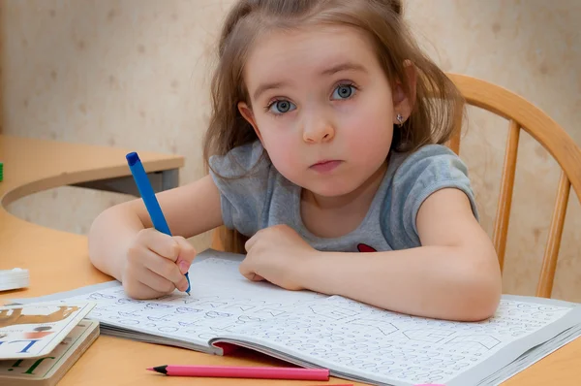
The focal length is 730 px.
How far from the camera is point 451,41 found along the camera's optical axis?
1.62m

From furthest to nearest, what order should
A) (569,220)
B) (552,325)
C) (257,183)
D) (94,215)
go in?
(94,215), (569,220), (257,183), (552,325)

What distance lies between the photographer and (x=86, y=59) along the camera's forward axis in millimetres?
2389

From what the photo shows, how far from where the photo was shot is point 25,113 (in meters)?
2.65

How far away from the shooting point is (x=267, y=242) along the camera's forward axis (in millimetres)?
864

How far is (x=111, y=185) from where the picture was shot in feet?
5.61

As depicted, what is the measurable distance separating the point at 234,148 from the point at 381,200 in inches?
9.6

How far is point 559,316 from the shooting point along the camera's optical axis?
690mm

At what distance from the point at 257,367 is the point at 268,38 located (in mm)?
467

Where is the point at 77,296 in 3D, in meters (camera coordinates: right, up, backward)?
(-0.22, -0.10, -0.75)

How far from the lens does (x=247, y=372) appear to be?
0.53m

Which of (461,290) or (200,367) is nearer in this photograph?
(200,367)

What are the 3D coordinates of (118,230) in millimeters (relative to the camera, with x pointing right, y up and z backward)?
(-216, -47, -920)

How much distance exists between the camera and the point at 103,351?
597 millimetres

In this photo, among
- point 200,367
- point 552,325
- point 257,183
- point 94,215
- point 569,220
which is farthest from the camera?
point 94,215

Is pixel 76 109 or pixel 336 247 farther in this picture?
pixel 76 109

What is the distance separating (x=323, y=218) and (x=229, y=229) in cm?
18

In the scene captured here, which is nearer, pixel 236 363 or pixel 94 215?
pixel 236 363

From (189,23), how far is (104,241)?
133 centimetres

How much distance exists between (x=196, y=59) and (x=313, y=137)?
1.33 m

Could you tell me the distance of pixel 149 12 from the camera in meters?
2.17

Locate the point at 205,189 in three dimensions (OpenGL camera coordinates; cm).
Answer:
(-13, 1, -110)

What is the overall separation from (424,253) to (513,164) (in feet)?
1.55
